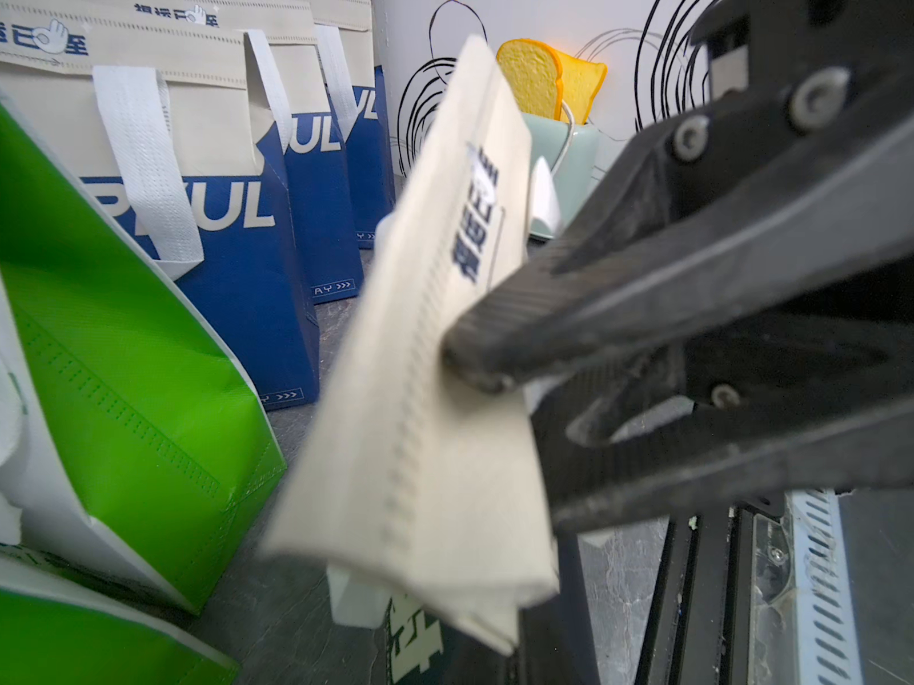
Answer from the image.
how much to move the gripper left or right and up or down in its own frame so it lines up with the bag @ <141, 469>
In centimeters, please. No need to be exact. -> 17 cm left; 4 cm down
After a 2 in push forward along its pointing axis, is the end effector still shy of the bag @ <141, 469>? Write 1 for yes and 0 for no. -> 1
